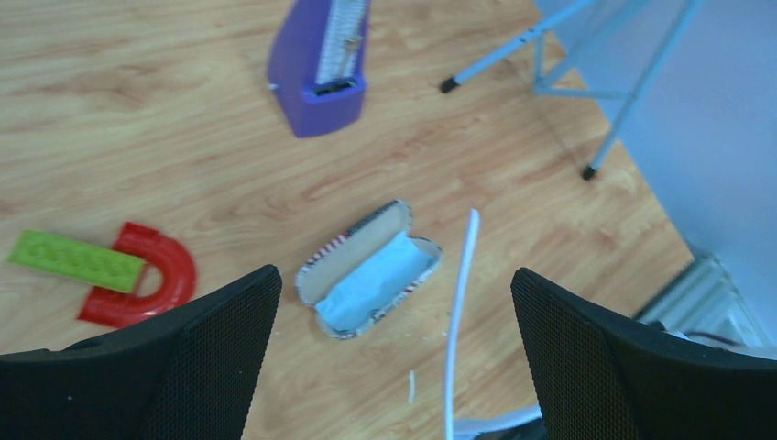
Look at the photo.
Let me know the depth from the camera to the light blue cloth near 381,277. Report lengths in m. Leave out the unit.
0.46

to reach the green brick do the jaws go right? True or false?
false

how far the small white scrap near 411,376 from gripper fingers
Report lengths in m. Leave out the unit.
0.34

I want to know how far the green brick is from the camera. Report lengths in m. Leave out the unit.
0.34

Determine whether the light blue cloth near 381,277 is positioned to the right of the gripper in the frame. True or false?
false

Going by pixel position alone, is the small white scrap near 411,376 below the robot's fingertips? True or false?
true

